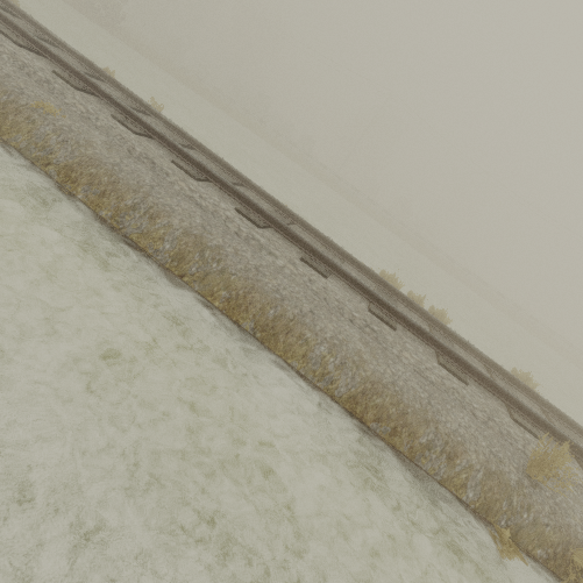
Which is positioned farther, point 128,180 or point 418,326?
point 418,326

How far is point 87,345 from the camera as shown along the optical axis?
3919mm

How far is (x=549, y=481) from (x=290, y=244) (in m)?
5.23

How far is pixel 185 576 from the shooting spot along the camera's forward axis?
8.80 ft

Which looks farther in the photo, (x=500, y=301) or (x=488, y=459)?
(x=500, y=301)

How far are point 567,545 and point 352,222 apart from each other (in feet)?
75.4

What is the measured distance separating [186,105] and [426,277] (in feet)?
64.3

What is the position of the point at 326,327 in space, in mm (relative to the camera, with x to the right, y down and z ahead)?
(477, 495, 5091)

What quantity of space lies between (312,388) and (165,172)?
4.19 meters

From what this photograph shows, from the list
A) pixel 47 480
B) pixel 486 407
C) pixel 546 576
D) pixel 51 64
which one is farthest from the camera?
pixel 51 64

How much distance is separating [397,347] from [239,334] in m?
2.50

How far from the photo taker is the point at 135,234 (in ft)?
16.6

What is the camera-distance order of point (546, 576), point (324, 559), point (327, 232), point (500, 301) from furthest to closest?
1. point (500, 301)
2. point (327, 232)
3. point (546, 576)
4. point (324, 559)

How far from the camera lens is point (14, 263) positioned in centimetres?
427

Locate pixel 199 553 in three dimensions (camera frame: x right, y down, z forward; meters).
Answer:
(-0.72, 2.04, 2.87)

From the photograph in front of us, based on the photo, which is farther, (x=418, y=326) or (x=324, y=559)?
(x=418, y=326)

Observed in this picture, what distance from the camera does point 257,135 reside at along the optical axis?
34971 mm

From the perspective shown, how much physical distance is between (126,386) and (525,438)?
5.67 m

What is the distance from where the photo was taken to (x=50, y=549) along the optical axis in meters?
2.37

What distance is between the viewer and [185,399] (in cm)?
408
